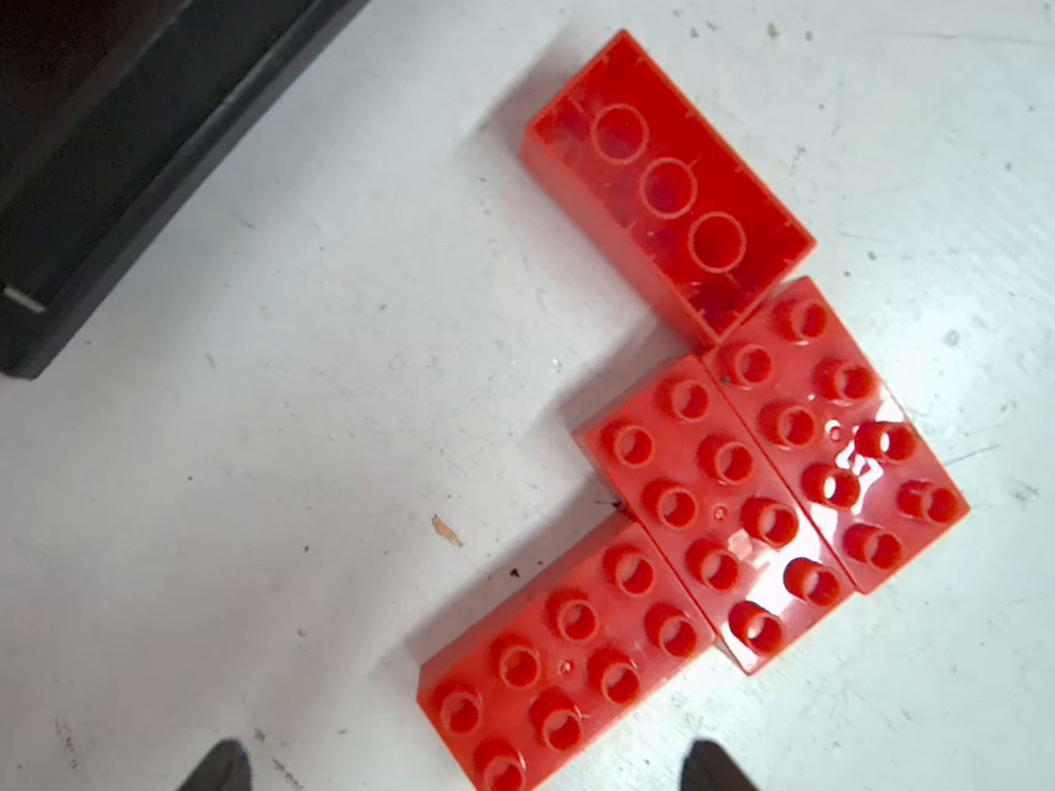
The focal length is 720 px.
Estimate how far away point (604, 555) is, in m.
0.16
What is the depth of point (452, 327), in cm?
18.2
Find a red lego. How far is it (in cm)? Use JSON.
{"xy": [836, 433], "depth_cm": 16.3}
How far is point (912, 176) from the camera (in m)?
0.18
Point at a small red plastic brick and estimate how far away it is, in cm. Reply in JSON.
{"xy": [628, 157], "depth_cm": 16.4}
